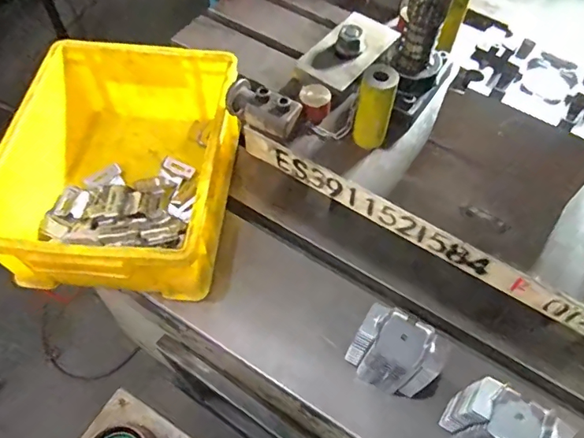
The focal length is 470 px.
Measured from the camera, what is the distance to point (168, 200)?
2.259ft

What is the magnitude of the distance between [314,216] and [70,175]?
37.6 centimetres

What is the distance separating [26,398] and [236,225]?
1.245 meters

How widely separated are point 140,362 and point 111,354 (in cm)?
10.0

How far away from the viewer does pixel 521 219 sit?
532 millimetres

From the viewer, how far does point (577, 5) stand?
3.672 ft

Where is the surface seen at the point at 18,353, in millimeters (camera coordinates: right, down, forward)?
(-840, 418, 1467)

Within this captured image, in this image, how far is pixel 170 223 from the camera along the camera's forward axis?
0.651 m

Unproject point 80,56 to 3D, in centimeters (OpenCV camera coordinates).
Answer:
(-30.4, -23.3, 71.7)

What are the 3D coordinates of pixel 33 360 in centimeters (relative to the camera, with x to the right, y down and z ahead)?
(-81.0, 44.9, 149.5)

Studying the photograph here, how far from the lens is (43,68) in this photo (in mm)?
680

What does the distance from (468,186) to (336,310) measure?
0.229 metres

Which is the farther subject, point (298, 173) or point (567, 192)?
point (298, 173)

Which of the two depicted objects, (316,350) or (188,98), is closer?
(316,350)

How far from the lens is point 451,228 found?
1.773ft

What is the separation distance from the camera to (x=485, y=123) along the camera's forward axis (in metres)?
0.534

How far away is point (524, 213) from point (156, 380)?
141.4cm

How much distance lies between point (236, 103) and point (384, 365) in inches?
14.52

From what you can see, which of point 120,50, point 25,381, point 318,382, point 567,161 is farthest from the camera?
point 25,381

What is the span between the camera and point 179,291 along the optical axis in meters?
0.616

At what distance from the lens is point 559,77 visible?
0.533m

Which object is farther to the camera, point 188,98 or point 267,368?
point 188,98

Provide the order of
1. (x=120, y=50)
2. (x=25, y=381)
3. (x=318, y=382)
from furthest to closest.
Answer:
(x=25, y=381)
(x=120, y=50)
(x=318, y=382)
